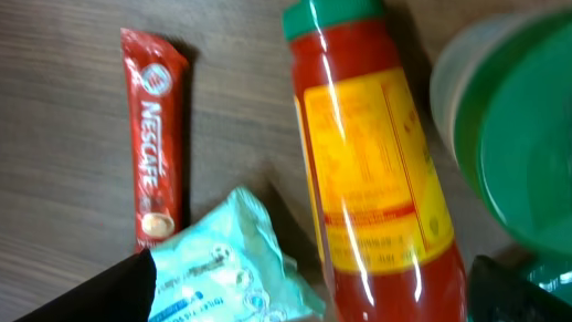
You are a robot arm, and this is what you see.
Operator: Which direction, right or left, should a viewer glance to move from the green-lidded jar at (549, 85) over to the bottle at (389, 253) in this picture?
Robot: left
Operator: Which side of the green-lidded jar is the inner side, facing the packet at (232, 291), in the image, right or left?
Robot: left
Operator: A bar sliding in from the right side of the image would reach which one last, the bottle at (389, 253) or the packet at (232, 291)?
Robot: the packet
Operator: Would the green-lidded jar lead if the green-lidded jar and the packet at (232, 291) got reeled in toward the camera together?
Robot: yes
